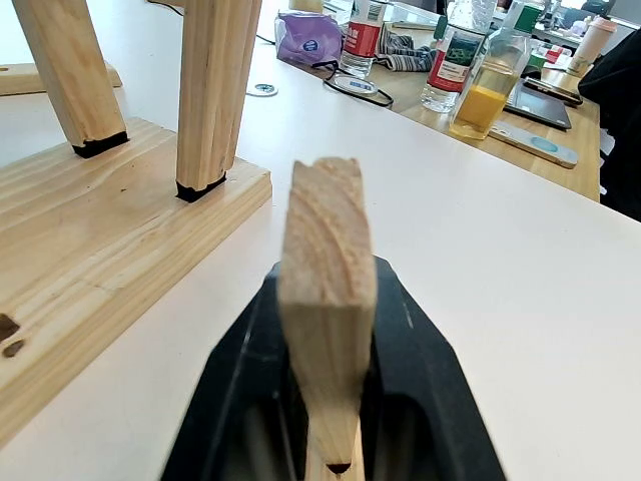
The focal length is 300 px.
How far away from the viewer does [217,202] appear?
0.21m

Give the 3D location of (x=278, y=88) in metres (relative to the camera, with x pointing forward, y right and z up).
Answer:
(0.466, -0.076, 0.243)

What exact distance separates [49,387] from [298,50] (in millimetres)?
628

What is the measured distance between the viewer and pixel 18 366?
12.0 centimetres

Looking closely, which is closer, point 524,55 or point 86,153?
point 86,153

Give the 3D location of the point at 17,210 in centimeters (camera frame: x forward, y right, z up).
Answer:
(17.1, -17.7, 2.1)

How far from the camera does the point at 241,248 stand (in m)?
0.21

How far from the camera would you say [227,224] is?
0.21 meters

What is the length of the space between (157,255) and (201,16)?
120mm

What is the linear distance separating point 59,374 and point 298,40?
2.049 feet

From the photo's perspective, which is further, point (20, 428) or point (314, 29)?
point (314, 29)

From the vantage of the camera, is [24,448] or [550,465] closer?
[24,448]

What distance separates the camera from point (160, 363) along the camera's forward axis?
15.1 cm

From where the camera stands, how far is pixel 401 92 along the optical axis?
1.934ft

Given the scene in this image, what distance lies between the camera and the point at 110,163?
0.21 meters

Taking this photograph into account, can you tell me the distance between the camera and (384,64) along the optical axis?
0.69 metres

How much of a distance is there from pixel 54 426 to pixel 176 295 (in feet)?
0.25

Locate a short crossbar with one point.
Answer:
(326, 290)
